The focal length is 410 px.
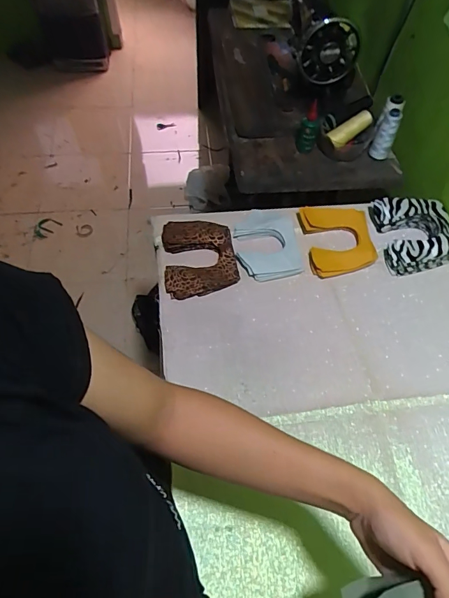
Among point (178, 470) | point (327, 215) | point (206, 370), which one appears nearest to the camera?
point (178, 470)

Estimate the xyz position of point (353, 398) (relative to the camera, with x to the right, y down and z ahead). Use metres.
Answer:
(0.204, 0.157, 0.644)

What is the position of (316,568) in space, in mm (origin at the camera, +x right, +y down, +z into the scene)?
(116, 339, 511)

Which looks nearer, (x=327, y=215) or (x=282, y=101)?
(x=327, y=215)

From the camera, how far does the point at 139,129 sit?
2.322 meters

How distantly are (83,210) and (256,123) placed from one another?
3.885 feet

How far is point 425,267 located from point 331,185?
0.288 m

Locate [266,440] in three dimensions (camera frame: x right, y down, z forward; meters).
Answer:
(0.038, 0.129, 0.369)

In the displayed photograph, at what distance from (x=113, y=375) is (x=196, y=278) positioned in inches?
16.92

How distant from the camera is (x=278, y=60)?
117.8 centimetres

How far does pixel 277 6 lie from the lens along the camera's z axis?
4.139ft

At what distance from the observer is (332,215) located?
837 millimetres

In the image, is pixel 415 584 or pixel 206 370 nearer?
pixel 415 584

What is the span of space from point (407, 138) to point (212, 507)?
0.939 metres

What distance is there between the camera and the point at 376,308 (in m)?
0.744

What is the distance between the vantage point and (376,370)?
671 millimetres

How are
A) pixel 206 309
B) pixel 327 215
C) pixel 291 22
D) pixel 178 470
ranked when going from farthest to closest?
pixel 291 22
pixel 327 215
pixel 206 309
pixel 178 470

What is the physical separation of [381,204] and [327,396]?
411 millimetres

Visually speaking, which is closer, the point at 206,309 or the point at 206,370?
the point at 206,370

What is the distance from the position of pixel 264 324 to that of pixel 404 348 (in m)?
0.243

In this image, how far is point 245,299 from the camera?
0.740 metres

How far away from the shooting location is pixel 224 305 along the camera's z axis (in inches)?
28.70

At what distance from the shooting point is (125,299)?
5.502ft
